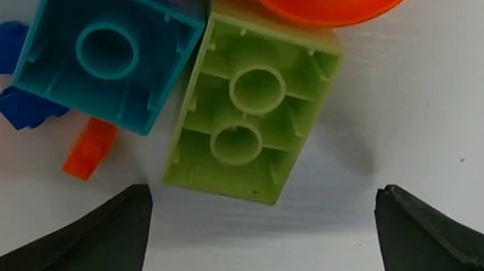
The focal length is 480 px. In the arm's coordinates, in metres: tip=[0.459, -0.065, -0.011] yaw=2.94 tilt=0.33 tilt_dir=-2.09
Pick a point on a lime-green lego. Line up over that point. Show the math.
Lime-green lego: at (263, 75)
Spot straight below the gripper: (259, 181)
Gap right in the image ≈ 0.000 m
Gap up in the image ≈ 0.045 m
Image right, in the arm's axes = (cos(yaw), sin(yaw)) = (cos(2.94), sin(2.94)) = (-0.980, 0.200)
Image up, in the arm's axes = (-sin(yaw), cos(yaw)) = (-0.200, -0.980)
Move = gap right × image right + gap up × image up = 0.000 × (-0.980, 0.200) + 0.045 × (-0.200, -0.980) = (-0.009, -0.044) m
Goal = tip + move = (0.459, -0.065) + (-0.009, -0.044) = (0.450, -0.109) m
Length of the move = √((-0.009)² + (-0.044)²) = 0.045 m
Lined up already (within 0.02 m)? 0.045 ≥ 0.02, so no
